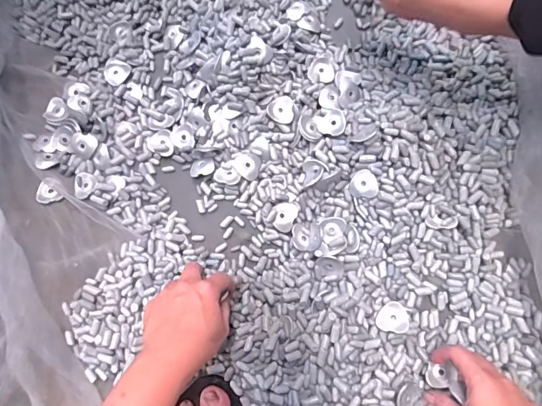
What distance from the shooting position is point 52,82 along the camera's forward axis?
601 millimetres

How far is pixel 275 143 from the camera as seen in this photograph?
1.823 feet

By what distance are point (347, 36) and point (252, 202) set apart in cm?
28.1

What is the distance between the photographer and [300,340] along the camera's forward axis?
1.564ft

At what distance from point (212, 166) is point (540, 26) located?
37.4cm

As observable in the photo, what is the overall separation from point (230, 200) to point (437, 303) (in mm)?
287

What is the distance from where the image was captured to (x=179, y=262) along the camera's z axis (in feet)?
1.680

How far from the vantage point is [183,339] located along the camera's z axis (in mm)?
375

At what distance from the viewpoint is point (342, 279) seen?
50.3cm

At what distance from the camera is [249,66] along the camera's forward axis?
1.781 feet

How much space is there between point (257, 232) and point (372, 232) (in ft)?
0.471

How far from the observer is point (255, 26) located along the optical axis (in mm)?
570

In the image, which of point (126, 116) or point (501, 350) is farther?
point (126, 116)

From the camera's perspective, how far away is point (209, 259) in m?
0.529

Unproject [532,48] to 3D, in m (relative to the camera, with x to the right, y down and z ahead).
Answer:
(0.236, -0.140, 0.378)

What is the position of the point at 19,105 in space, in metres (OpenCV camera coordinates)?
(-0.363, -0.141, 0.605)

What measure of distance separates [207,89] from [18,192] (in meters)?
0.282

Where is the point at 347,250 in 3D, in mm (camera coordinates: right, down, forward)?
(95, 59, 518)

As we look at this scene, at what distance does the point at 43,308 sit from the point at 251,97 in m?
0.364

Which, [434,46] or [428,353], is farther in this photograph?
[434,46]
